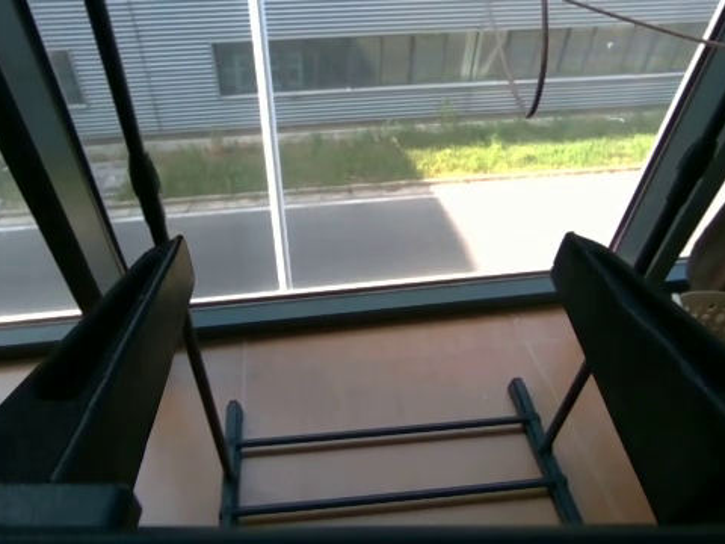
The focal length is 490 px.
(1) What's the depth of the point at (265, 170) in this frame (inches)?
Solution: 50.0 in
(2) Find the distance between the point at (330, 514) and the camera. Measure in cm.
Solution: 102.6 cm
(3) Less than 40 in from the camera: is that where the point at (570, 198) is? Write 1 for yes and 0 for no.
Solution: 0
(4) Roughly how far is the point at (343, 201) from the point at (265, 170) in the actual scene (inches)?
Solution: 9.3 in
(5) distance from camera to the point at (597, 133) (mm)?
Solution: 1354 mm
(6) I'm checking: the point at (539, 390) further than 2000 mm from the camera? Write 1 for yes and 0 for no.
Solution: 0
